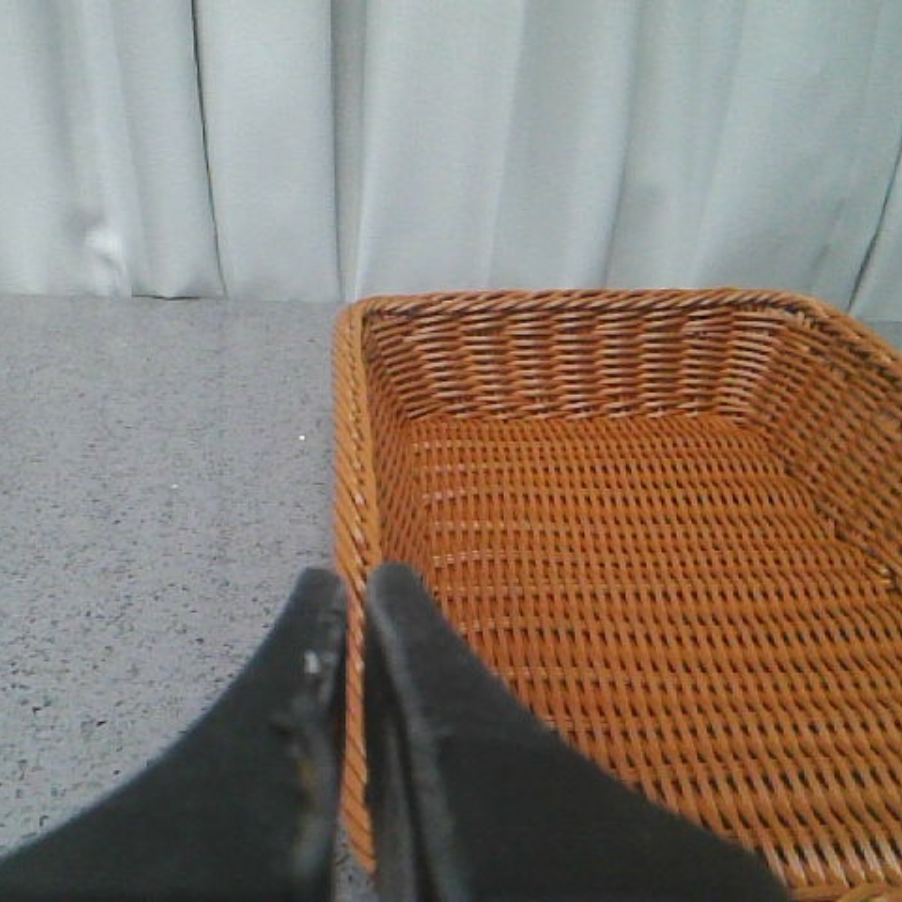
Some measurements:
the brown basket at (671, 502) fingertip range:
0.31 m
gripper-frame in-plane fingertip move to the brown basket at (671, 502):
right 0.14 m, then down 0.10 m
